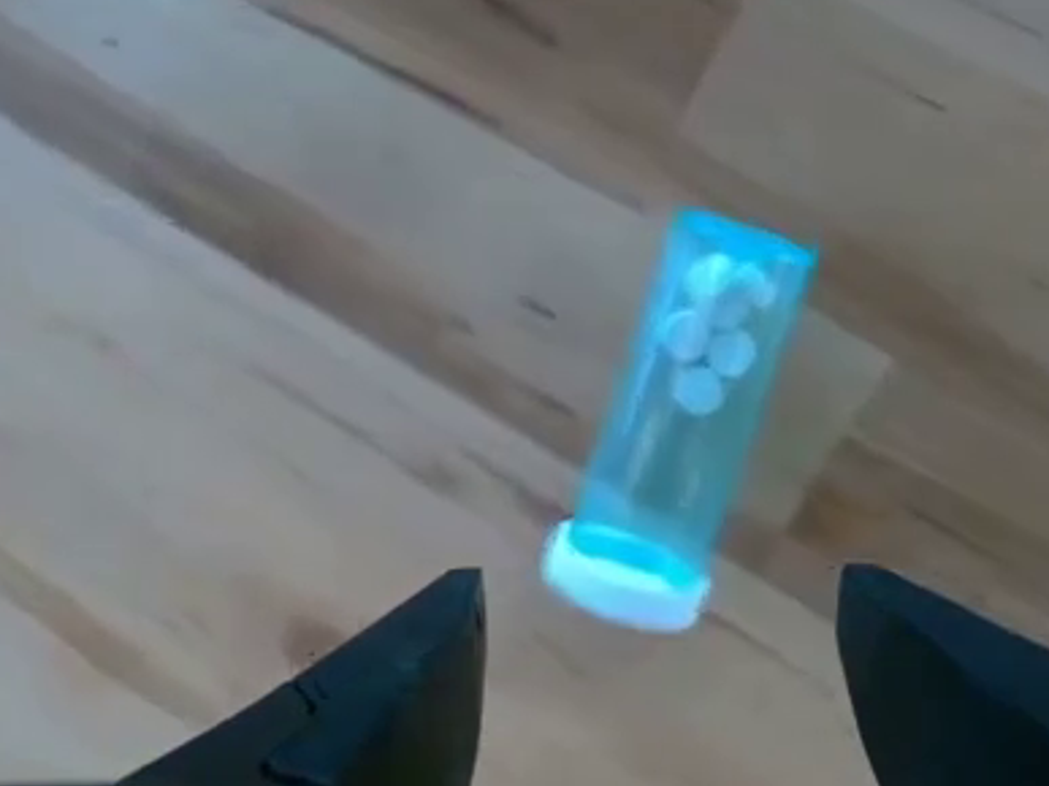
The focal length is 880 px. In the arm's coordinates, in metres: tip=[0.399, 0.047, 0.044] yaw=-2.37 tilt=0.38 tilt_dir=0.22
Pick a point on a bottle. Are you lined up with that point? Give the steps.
Bottle: pixel (638, 540)
Going straight down, the gripper lands at: (740, 517)
Error right in the image ≈ -0.015 m
Error up in the image ≈ -0.002 m
Image right, in the arm's axes = (cos(yaw), sin(yaw)) = (cos(-2.37), sin(-2.37)) = (-0.717, -0.697)
Image up, in the arm's axes = (-sin(yaw), cos(yaw)) = (0.697, -0.717)
Move = error right * image right + error up * image up = -0.015 * (-0.717, -0.697) + (-0.002) * (0.697, -0.717) = (0.009, 0.012) m
New position = tip + move = (0.399, 0.047) + (0.009, 0.012) = (0.408, 0.059) m
Distance to move = sqrt(0.009^2 + 0.012^2) = 0.015 m
Lined up (within 0.02 m)? 0.015 < 0.02, so yes
